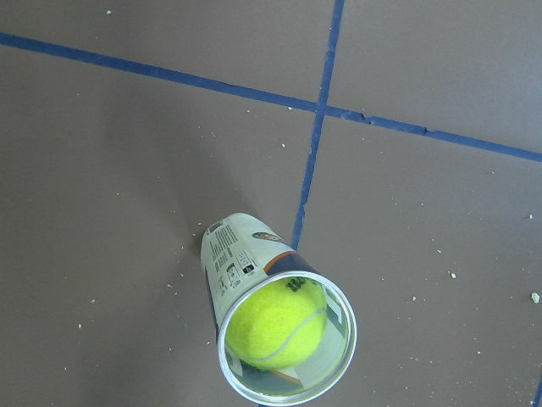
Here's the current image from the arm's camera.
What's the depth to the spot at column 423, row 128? Depth: 17.2 inches.
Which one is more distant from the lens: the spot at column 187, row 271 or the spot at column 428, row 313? It's the spot at column 428, row 313.
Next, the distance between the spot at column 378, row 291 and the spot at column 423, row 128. Straight line: 7.6 inches.
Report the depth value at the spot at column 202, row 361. Roughly 16.7 inches.
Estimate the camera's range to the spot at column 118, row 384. I'd estimate 16.0 inches.
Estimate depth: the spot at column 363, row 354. The depth is 18.4 inches.
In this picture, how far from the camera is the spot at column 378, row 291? I'd say 18.0 inches.
